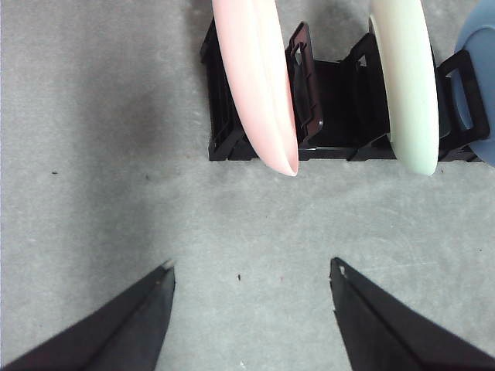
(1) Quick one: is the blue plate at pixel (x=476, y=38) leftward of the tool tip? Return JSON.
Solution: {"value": false}
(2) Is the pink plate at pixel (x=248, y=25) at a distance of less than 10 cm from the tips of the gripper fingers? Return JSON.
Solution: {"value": false}
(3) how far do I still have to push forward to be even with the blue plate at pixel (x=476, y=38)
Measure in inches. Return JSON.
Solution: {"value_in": 12.3}
